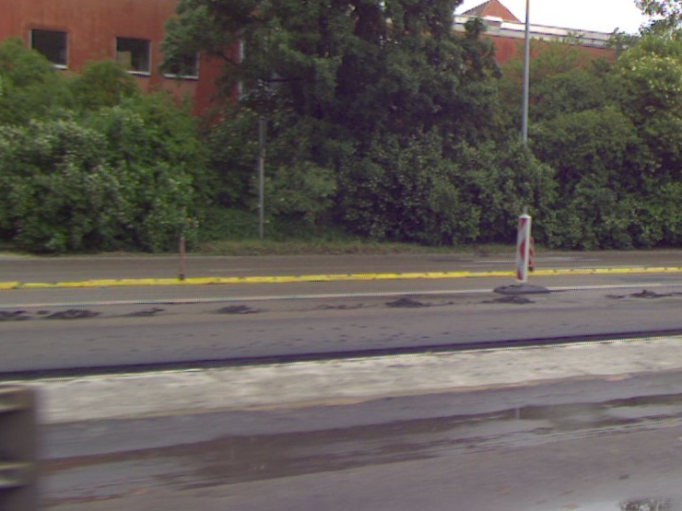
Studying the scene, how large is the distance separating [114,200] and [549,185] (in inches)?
474

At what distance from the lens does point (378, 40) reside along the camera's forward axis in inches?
1081

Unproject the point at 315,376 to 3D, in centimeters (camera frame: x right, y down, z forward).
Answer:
(-19, 103, 825)

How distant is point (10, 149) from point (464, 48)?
12.6 m

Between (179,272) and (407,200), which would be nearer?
(179,272)

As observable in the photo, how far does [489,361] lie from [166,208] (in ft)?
49.2

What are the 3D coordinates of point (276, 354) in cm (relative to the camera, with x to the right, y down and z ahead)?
(-59, 90, 895)

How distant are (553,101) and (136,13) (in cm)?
1380

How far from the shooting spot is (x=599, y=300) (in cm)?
1264

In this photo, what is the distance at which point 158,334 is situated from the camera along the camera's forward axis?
9.81 meters

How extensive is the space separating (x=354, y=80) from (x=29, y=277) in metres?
12.3

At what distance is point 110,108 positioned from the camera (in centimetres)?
2278

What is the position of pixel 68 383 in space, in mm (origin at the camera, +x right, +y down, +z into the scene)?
(-2166, 995, 7939)

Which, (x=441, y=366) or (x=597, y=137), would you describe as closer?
(x=441, y=366)

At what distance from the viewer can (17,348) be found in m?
9.02

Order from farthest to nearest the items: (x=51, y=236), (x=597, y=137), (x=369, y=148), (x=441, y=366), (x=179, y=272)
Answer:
(x=597, y=137)
(x=369, y=148)
(x=51, y=236)
(x=179, y=272)
(x=441, y=366)

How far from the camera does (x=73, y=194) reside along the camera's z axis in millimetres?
22008

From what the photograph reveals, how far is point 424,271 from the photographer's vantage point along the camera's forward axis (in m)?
17.7

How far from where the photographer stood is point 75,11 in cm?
3031

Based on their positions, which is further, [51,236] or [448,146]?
[448,146]

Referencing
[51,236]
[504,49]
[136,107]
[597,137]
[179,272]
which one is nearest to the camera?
[179,272]

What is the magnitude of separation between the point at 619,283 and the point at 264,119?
13.6 meters

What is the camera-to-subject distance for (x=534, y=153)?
26.9m
